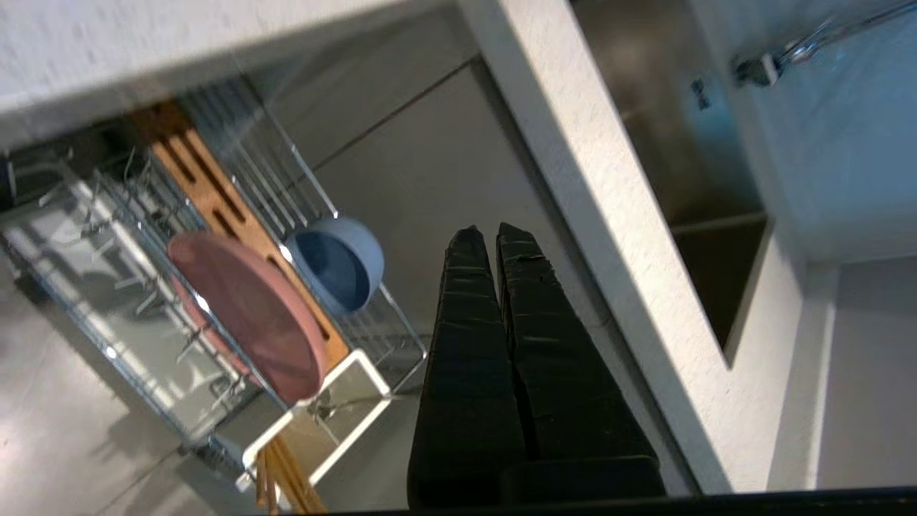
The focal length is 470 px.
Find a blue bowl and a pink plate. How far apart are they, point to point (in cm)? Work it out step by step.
Blue bowl: at (340, 262), depth ≈ 50.7 cm
Pink plate: at (250, 311), depth ≈ 43.0 cm
Difference in the image plane ≈ 7.9 cm
Depth difference = 50.7 − 43.0 = 7.7 cm
Straight-line distance = √(difference in the image plane² + depth difference²) = √(7.9² + 7.7²) = 11.0 cm
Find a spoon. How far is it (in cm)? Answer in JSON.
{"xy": [325, 409], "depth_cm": 46.5}
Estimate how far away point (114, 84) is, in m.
0.18
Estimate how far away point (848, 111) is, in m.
0.67
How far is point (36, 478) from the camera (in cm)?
73.3
